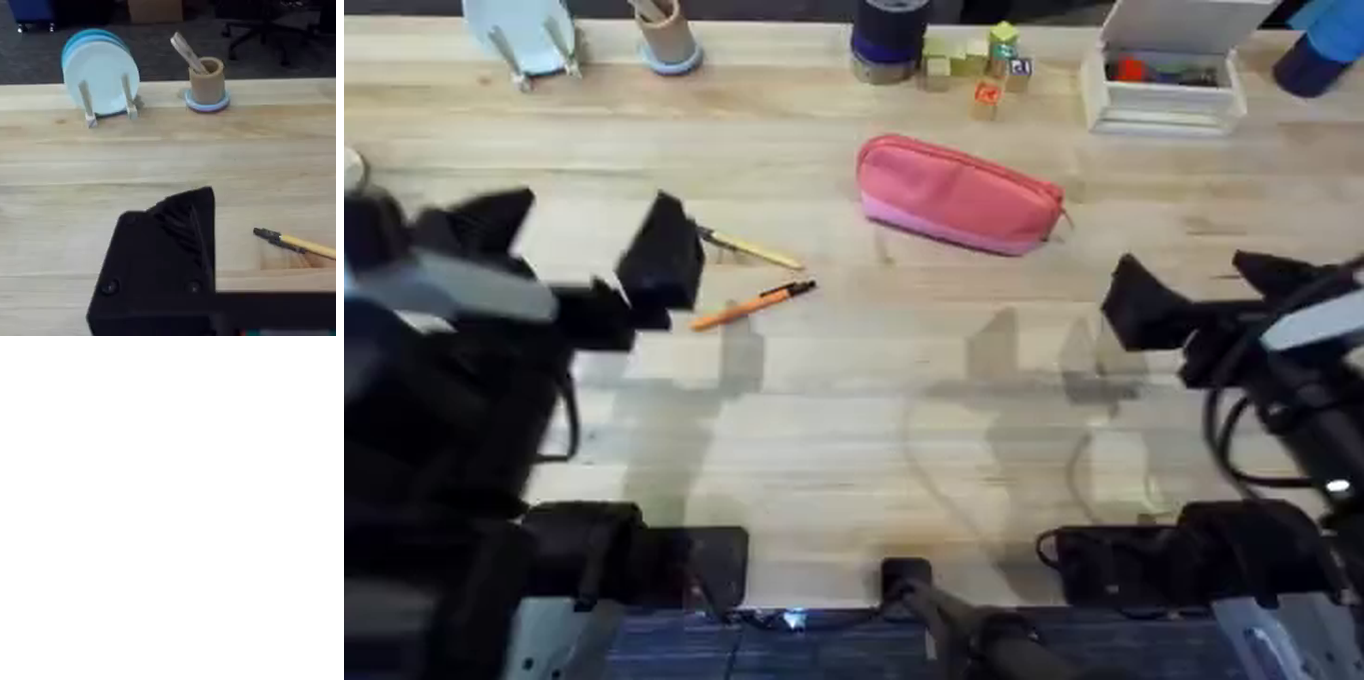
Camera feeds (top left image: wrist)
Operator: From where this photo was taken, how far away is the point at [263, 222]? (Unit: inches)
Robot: About 16.3 in
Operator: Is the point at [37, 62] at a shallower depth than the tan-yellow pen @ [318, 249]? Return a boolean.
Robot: False
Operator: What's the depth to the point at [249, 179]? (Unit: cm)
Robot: About 46.7 cm
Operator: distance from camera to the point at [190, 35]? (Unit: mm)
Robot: About 2890 mm
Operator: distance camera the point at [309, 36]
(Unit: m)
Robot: About 2.679 m
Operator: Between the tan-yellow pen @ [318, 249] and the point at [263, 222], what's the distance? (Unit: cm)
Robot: About 7.3 cm
